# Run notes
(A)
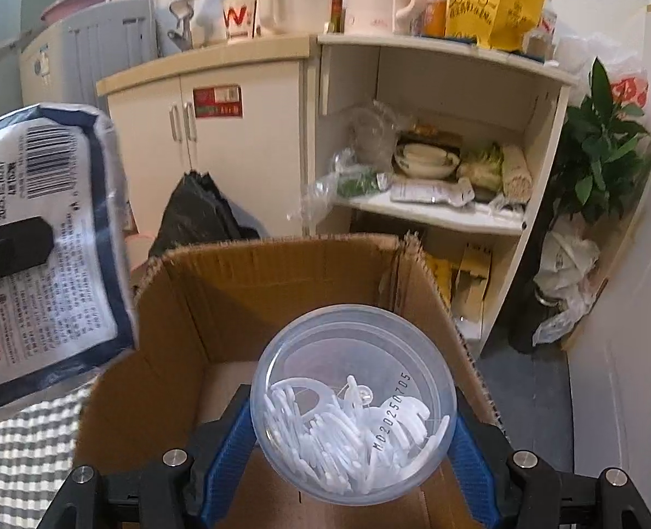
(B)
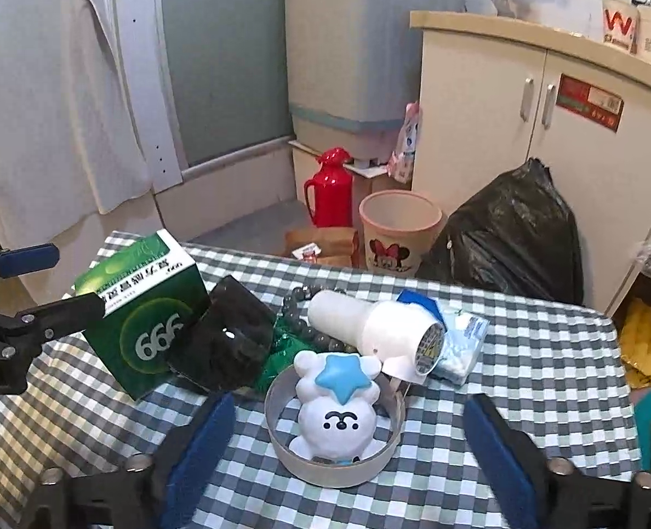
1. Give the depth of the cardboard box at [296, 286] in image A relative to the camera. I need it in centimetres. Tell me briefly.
Approximately 30.4 cm.
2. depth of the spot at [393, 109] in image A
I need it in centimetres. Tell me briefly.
Close to 71.8 cm.
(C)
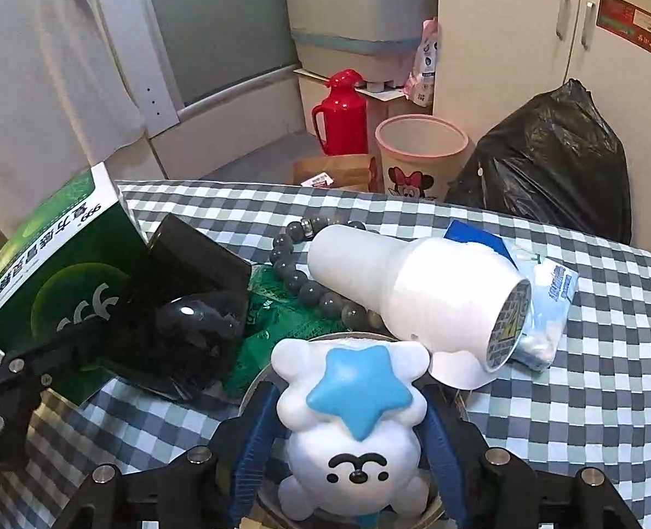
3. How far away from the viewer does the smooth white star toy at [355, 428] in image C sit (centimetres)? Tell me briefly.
Around 8.8 cm.
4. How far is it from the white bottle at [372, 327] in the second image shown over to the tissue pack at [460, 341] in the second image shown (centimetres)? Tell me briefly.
About 7.1 cm apart.
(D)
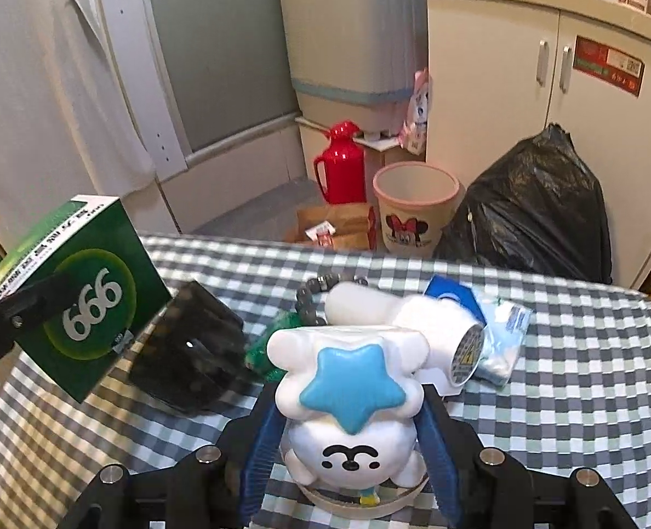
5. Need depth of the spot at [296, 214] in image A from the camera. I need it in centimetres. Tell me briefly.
It's about 78.1 cm away.
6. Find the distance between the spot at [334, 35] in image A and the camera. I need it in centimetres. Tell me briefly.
Roughly 54.0 cm from the viewpoint.
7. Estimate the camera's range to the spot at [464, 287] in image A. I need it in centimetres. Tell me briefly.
I'd say 95.3 cm.
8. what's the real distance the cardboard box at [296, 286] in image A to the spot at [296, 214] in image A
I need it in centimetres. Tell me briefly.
Best guess: 49.8 cm.
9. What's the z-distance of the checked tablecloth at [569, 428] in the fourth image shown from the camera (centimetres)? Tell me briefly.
14.5 cm or so.
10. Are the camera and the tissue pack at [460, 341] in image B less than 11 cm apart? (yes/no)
No.
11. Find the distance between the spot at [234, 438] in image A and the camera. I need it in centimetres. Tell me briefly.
It's about 8.5 cm away.
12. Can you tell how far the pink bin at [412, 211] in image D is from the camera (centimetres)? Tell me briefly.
Estimated at 83.8 cm.
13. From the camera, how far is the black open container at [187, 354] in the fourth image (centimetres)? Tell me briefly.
Maybe 17.6 cm.
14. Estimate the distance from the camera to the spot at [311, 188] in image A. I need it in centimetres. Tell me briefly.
About 72.1 cm from the camera.
